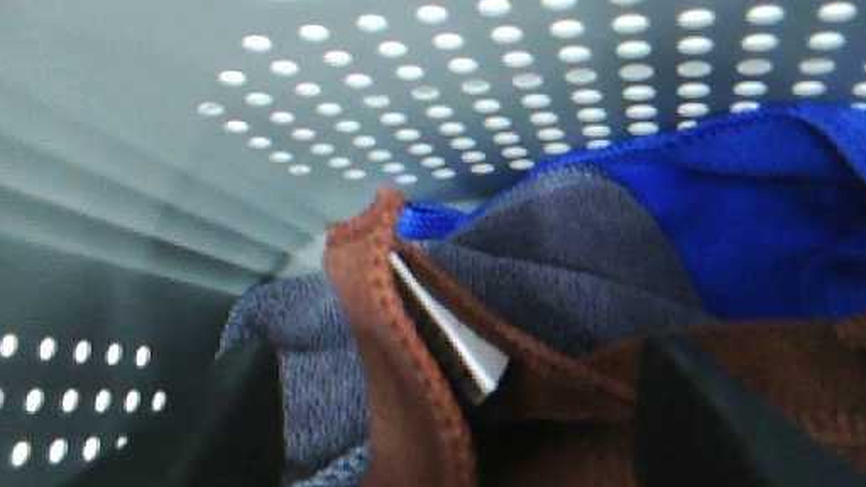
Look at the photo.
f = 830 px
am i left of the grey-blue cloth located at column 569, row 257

Yep

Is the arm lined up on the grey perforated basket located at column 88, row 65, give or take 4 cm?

Nope

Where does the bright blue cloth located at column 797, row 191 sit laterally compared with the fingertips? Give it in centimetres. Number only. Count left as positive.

-7.4

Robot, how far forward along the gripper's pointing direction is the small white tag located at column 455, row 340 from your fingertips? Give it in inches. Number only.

0.5

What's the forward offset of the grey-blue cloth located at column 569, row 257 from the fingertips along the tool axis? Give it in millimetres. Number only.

66

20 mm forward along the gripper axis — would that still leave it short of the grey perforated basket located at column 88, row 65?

Yep

